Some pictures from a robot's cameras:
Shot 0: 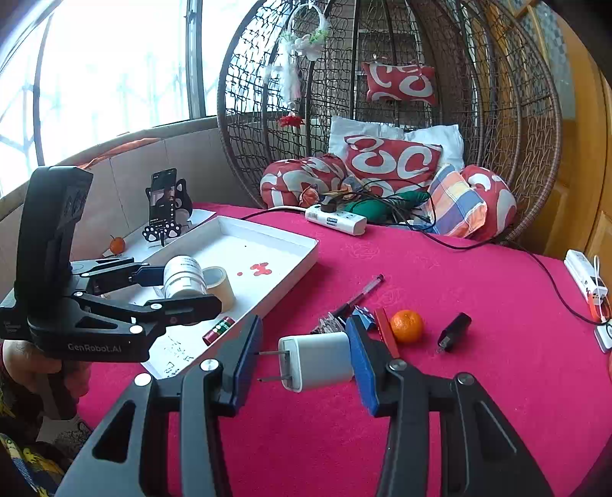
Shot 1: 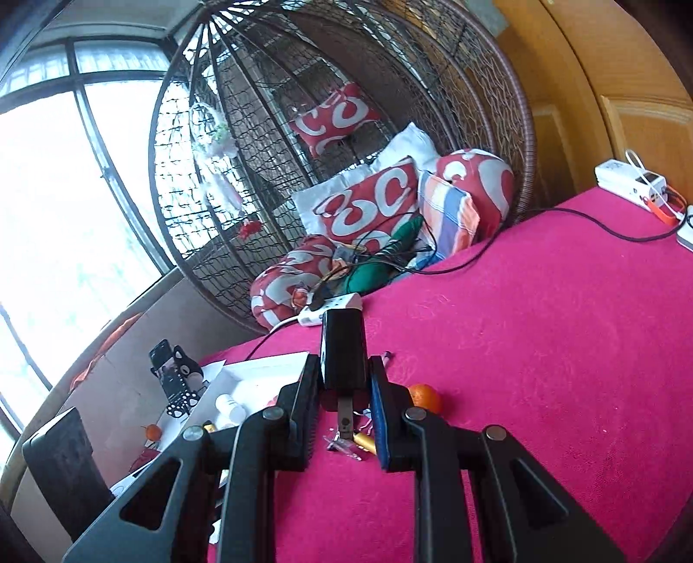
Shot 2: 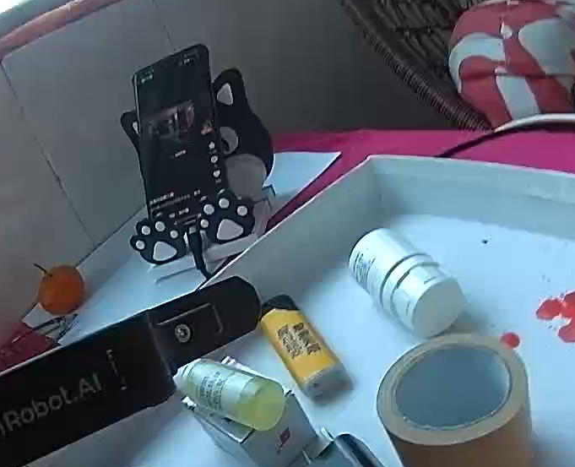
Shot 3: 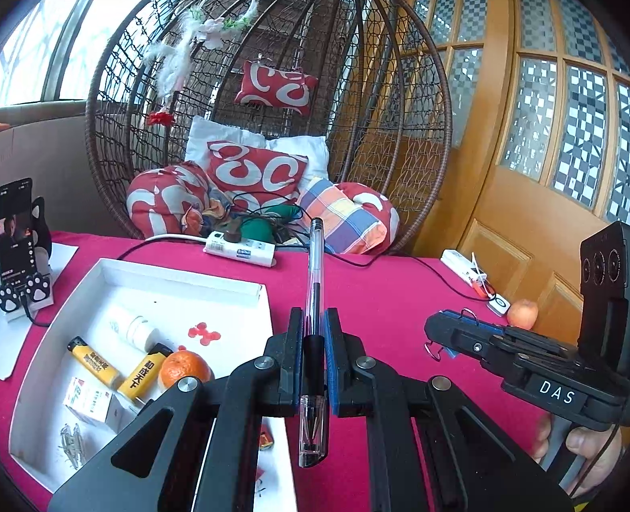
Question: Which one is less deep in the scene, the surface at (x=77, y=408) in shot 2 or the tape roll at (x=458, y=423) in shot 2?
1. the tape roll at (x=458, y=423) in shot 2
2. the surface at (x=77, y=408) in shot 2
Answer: 2. the surface at (x=77, y=408) in shot 2

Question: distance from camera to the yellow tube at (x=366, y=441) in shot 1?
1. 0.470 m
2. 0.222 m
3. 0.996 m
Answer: 2. 0.222 m

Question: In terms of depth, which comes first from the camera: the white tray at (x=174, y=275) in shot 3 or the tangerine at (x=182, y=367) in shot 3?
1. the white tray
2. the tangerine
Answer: 2. the tangerine

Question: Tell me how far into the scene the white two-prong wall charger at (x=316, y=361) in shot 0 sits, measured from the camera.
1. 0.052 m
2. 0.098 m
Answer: 2. 0.098 m

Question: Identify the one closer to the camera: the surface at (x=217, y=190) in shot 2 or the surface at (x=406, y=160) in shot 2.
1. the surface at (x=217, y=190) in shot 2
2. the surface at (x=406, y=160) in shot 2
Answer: 2. the surface at (x=406, y=160) in shot 2

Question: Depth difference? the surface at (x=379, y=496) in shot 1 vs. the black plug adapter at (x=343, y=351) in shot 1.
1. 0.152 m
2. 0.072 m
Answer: 2. 0.072 m

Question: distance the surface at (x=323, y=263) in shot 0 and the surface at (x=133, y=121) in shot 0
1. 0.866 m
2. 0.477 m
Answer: 1. 0.866 m

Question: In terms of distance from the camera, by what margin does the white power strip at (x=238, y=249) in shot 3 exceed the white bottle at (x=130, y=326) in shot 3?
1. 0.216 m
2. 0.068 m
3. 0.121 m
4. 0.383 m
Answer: 1. 0.216 m

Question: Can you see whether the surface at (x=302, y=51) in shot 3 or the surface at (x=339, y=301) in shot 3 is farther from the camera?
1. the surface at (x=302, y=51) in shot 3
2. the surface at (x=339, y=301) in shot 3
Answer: 1. the surface at (x=302, y=51) in shot 3

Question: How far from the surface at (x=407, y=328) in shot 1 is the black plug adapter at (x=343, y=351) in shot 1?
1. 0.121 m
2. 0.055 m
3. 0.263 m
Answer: 3. 0.263 m

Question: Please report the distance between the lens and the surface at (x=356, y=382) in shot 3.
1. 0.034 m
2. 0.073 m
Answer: 2. 0.073 m

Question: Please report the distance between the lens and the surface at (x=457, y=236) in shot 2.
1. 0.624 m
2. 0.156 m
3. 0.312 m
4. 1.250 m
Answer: 3. 0.312 m

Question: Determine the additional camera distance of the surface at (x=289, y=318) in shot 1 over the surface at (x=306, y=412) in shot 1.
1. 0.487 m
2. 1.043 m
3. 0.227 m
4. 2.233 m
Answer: 1. 0.487 m

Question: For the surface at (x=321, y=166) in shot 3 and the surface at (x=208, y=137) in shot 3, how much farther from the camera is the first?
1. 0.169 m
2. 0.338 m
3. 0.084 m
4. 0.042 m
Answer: 1. 0.169 m

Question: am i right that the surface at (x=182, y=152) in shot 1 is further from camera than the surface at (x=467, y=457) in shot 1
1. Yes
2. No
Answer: 1. Yes

